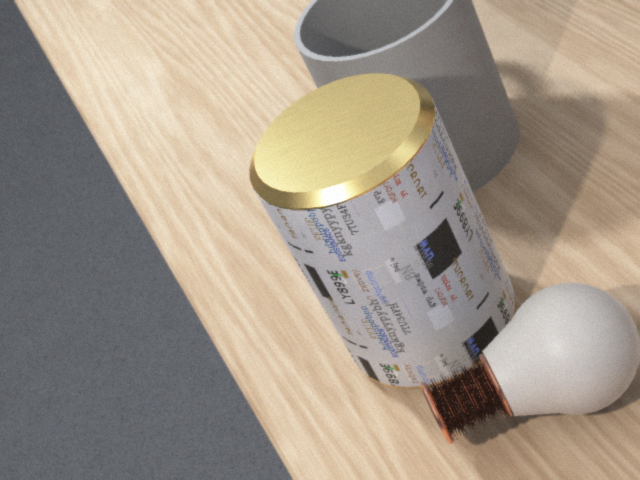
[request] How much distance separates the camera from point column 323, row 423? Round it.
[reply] 0.47 m
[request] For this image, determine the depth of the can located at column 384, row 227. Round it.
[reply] 0.41 m
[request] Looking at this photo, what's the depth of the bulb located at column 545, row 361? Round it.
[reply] 0.40 m
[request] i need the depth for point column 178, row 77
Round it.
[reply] 0.74 m
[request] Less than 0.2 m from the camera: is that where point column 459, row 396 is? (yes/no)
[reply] no
